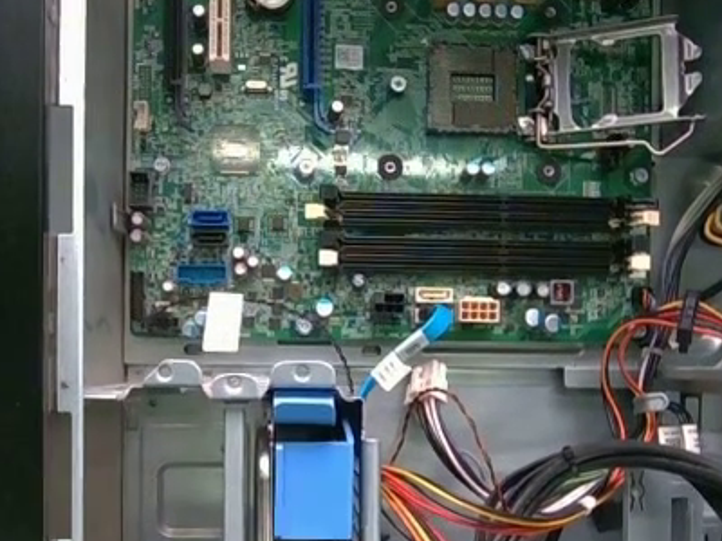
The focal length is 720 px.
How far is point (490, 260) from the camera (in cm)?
32.6
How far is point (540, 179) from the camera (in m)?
0.333
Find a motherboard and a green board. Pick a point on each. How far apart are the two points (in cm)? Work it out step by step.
Motherboard: pixel (343, 159), depth ~ 32.9 cm
Green board: pixel (239, 154), depth ~ 32.6 cm
Difference in the image plane ~ 4.8 cm
Depth difference = 32.9 - 32.6 = 0.3 cm
Total distance = sqrt(difference in the image plane**2 + depth difference**2) = sqrt(4.8**2 + 0.3**2) = 4.8 cm
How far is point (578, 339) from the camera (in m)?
0.335
